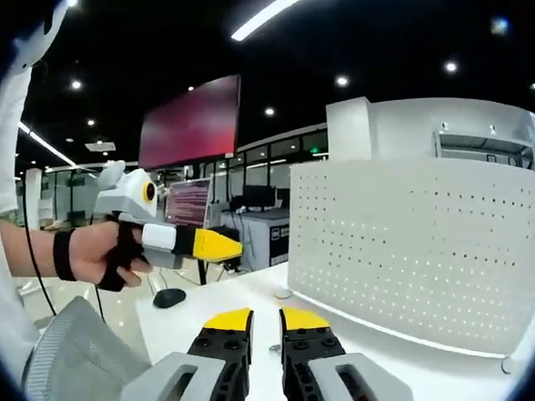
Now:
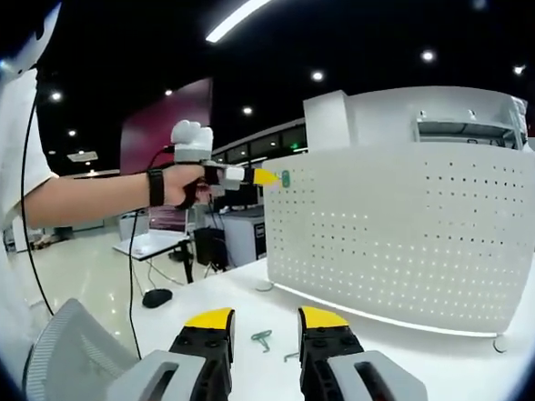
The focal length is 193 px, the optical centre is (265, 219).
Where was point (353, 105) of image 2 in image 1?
[376, 113]
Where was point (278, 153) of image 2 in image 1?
[298, 156]
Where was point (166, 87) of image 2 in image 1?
[190, 83]
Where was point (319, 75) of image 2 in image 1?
[344, 81]
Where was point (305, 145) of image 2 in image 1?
[325, 150]
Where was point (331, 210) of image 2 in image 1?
[349, 219]
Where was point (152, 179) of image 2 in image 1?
moved
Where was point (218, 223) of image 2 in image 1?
[237, 222]
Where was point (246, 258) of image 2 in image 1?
[261, 262]
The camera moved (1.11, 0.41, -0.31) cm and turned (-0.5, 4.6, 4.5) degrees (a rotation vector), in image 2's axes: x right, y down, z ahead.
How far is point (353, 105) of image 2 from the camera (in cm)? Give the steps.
Same point in image 1: (376, 113)
Lens distortion: too large to triangulate
Depth by eye ≈ 241.3 cm
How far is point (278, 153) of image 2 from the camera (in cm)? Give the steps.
Same point in image 1: (298, 156)
Lens distortion: small
With the camera's turn undone = (298, 156) rotated by (0.5, -4.6, -4.5) degrees = (277, 153)
Shift in x = 277 − 278 = -1 px, too small to triangulate
Depth by eye ≈ 404.7 cm
